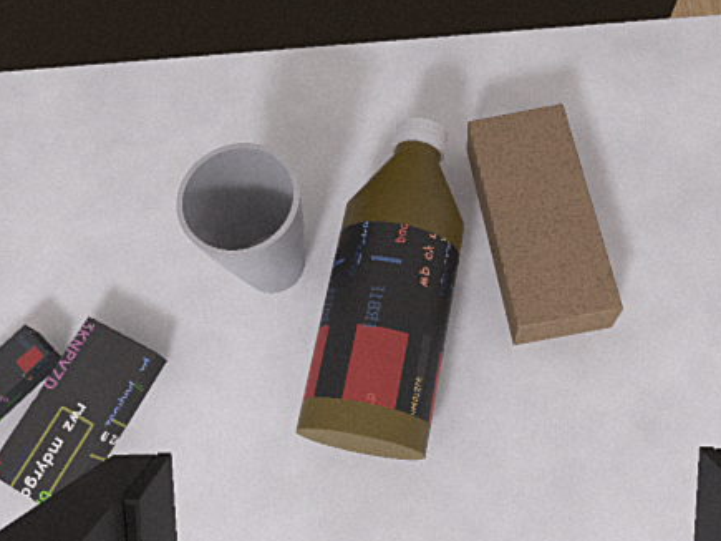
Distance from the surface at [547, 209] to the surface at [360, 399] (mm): 148
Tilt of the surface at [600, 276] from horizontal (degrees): 0
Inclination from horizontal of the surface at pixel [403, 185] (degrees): 28
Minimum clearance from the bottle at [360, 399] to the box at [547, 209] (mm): 13
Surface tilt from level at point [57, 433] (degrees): 0
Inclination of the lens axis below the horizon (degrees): 68
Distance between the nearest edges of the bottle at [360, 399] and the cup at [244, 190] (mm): 18
